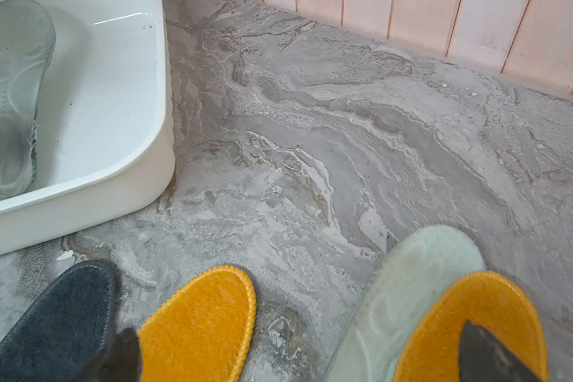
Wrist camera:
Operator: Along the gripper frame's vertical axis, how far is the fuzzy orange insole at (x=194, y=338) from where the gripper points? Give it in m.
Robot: 0.132 down
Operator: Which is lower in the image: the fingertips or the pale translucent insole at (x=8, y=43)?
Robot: the fingertips
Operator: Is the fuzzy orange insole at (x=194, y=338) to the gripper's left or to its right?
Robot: left
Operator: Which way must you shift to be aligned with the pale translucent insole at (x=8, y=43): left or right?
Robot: left
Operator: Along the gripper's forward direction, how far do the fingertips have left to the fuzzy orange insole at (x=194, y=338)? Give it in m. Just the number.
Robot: 0.100
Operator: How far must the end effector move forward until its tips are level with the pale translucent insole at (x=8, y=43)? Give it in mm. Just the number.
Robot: 293
